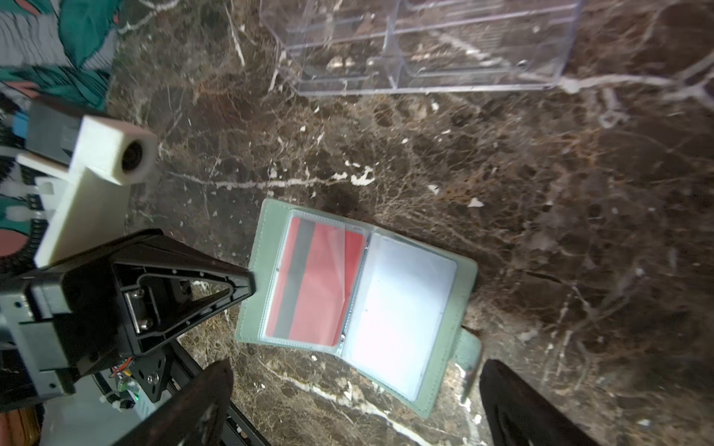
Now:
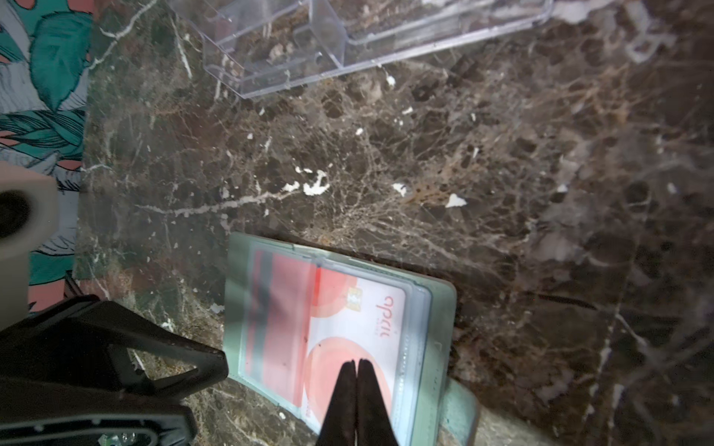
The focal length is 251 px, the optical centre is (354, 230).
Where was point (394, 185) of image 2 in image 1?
[429, 186]
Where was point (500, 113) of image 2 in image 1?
[514, 145]
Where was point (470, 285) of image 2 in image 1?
[479, 263]
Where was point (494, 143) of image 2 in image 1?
[507, 165]
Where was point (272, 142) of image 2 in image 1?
[324, 137]
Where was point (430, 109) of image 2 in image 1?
[464, 133]
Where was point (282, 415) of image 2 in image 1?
[314, 357]
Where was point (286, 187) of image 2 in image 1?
[334, 176]
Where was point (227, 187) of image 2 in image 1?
[275, 168]
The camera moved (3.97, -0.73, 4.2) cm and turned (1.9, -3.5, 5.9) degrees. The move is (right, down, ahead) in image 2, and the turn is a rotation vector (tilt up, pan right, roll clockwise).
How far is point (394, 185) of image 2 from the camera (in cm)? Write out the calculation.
Match in image 1: (429, 186)
Lens distortion: small
Corrected for the turn = (429, 186) rotated by (-1.9, 3.5, -5.9) degrees = (441, 185)
Disparity in x = 441 − 394 = 47 px
Pixels from centre = 441 − 354 = 87 px
Depth = (focal length × move right − pixels from centre × move ahead) ÷ disparity = (251 × 3.97 − 87 × 4.2) ÷ 47 = (996.47 − 365.4) ÷ 47 = 631.07 ÷ 47 = 13.4 cm
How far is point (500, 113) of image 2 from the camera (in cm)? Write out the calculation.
Match in image 1: (514, 145)
Lens distortion: small
Corrected for the turn = (514, 145) rotated by (-1.9, 3.5, -5.9) degrees = (525, 134)
Disparity in x = 525 − 500 = 25 px
Pixels from centre = 525 − 354 = 171 px
Depth = (focal length × move right − pixels from centre × move ahead) ÷ disparity = (251 × 3.97 − 171 × 4.2) ÷ 25 = (996.47 − 718.2) ÷ 25 = 278.27 ÷ 25 = 11.1 cm
